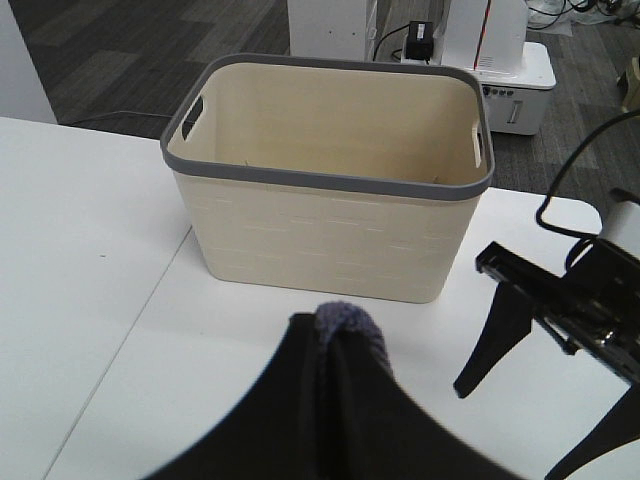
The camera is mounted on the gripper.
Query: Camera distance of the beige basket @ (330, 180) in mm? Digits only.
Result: 505
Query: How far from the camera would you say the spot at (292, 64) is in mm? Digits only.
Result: 666
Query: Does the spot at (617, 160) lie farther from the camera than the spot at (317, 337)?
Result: Yes.
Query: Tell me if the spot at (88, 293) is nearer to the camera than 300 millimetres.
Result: No.
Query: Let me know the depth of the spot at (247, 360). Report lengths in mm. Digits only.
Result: 577
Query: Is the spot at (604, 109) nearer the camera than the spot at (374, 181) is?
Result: No.
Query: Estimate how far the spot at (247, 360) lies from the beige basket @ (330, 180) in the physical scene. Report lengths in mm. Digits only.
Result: 237
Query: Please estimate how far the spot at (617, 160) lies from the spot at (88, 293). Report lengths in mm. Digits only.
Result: 2088
